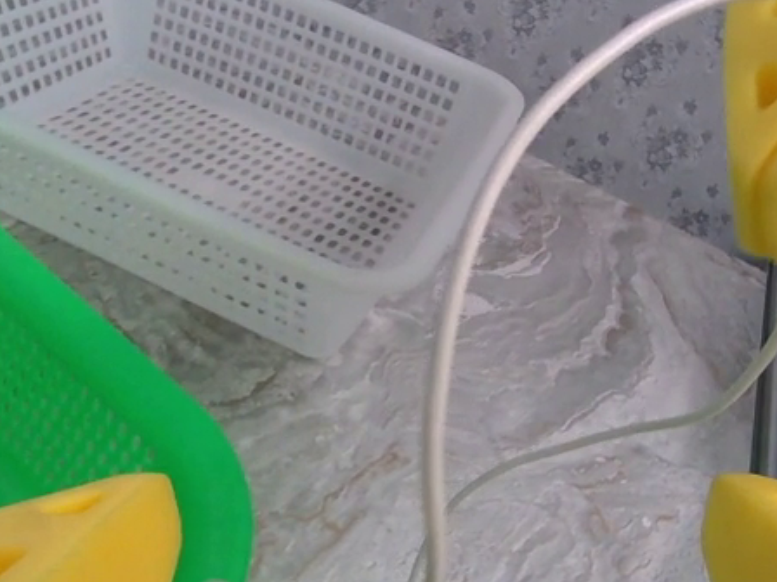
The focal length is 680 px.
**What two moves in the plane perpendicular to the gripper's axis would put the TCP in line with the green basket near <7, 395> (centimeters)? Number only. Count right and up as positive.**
-17.6, -9.9

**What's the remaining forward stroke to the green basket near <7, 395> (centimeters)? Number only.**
15.4

